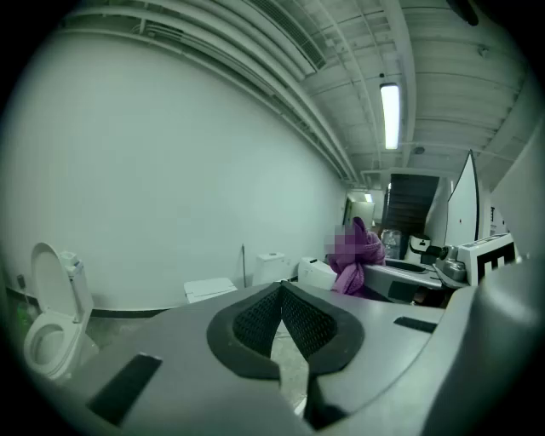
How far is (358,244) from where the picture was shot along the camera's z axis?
140 millimetres

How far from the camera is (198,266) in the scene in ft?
3.869

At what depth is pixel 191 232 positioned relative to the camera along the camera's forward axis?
3.606 feet

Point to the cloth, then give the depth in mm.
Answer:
(353,255), 138 mm

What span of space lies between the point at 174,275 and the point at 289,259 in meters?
1.687

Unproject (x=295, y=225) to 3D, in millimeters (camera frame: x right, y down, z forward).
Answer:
(342, 98, 2154)

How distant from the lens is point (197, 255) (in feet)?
3.827

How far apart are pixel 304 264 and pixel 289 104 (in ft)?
8.035

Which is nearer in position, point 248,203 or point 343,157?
point 248,203

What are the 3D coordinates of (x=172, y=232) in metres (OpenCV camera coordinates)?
(-0.918, 0.121, 0.981)

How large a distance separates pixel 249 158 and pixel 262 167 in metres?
0.214

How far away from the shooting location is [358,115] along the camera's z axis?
58.23 inches

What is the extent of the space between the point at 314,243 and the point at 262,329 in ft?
9.280

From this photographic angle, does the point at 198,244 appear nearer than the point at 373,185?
Yes

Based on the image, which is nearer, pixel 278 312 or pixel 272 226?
pixel 278 312

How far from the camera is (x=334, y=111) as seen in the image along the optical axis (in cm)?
156.8

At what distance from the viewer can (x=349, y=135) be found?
78.83 inches

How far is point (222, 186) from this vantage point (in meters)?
1.252

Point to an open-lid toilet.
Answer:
(51, 324)
